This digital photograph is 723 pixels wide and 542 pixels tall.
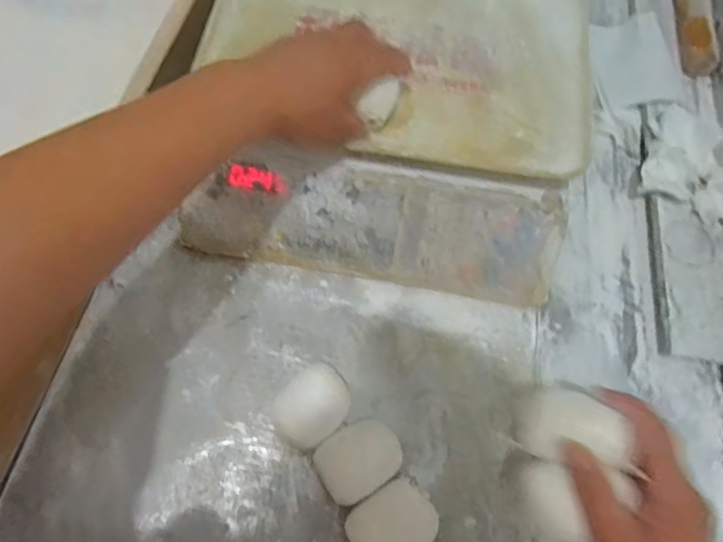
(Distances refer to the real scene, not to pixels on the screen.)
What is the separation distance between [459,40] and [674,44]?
0.293m

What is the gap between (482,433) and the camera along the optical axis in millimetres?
462

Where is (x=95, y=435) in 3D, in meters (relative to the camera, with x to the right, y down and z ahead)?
(-0.216, 0.133, 0.433)

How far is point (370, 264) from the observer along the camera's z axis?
0.487m

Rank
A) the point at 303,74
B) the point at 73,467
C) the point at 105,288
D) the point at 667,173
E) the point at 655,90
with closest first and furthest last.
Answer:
the point at 303,74 < the point at 73,467 < the point at 105,288 < the point at 667,173 < the point at 655,90

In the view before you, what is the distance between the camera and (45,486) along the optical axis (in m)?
0.417

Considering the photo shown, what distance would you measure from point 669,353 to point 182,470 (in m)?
0.417

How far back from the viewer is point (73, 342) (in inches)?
17.88

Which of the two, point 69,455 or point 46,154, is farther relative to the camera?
point 69,455

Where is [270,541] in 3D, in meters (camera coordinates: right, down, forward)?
(-0.070, 0.206, 0.419)

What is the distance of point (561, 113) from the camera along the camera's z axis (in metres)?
0.467

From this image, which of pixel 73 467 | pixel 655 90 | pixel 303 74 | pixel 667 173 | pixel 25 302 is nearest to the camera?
pixel 25 302

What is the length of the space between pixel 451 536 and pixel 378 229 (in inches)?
9.82

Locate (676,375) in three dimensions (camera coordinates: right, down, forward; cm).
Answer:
(27.2, 8.9, 49.8)

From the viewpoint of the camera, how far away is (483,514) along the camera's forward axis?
17.27 inches

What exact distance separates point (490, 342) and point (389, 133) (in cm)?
20.1

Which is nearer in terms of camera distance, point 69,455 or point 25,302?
point 25,302

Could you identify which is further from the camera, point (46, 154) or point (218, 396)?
point (218, 396)

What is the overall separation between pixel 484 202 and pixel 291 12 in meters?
0.250

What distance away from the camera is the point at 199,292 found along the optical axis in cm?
48.6

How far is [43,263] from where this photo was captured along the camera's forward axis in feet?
0.750

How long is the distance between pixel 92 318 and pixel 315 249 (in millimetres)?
205

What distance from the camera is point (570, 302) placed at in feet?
1.678
